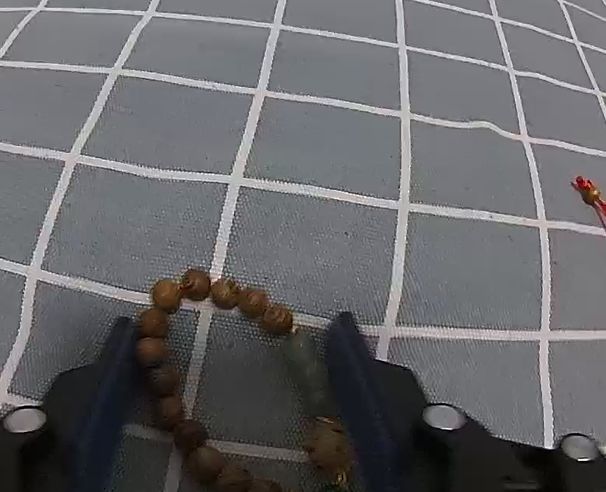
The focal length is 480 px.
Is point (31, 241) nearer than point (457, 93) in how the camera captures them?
Yes

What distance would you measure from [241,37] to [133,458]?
0.470 ft

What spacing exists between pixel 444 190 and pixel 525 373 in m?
0.061

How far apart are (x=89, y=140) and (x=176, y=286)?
5.7cm

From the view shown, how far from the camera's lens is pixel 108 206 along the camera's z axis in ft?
0.414

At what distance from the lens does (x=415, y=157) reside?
5.89 inches

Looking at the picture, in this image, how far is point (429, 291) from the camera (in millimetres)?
130

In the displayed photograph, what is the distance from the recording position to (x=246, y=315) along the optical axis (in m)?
0.118

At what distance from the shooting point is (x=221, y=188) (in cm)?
13.4

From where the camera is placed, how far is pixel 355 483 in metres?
0.105

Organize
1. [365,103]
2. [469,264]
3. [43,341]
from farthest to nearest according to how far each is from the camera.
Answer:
[365,103]
[469,264]
[43,341]

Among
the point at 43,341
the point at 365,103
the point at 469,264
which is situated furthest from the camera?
the point at 365,103

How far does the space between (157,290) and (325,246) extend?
1.83 inches

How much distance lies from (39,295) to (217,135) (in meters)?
0.071

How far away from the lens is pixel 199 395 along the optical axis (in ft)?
0.357

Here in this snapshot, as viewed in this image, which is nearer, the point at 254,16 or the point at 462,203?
the point at 462,203

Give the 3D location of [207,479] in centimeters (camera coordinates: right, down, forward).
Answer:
(-2.0, 5.4, 10.0)

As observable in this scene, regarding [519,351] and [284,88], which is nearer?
[519,351]

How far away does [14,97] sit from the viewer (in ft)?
0.448

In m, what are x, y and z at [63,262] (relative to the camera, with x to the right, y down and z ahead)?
(-0.063, 0.005, 0.117)

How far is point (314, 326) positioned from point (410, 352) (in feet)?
0.087

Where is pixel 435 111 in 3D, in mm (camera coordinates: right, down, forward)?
(48, -46, 160)

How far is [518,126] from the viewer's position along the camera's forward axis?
0.539ft
